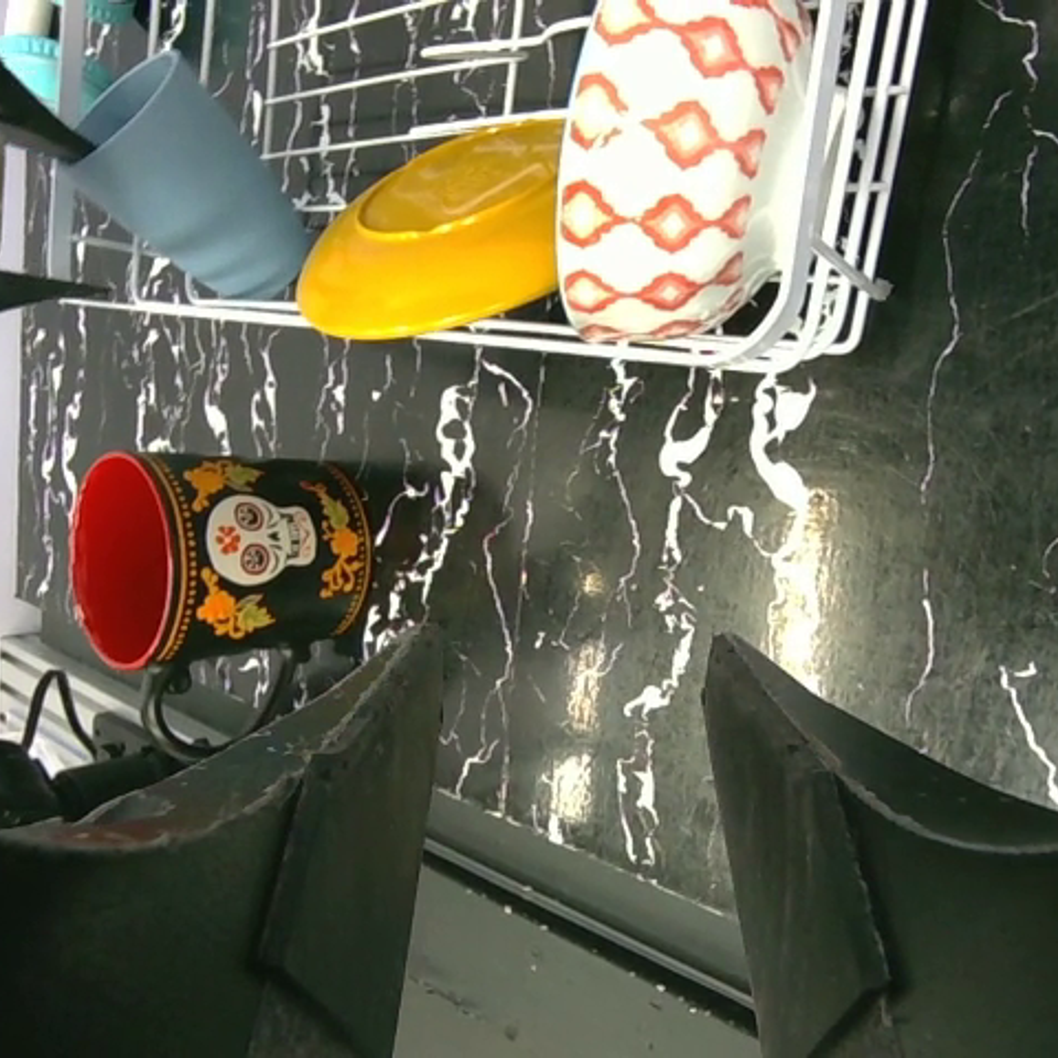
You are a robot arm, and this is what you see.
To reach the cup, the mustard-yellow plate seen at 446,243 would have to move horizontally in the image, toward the left.
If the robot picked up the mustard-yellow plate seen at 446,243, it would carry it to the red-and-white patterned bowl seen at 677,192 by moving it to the right in the frame.
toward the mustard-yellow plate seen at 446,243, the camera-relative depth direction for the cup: closer
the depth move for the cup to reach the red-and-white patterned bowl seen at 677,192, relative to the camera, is closer
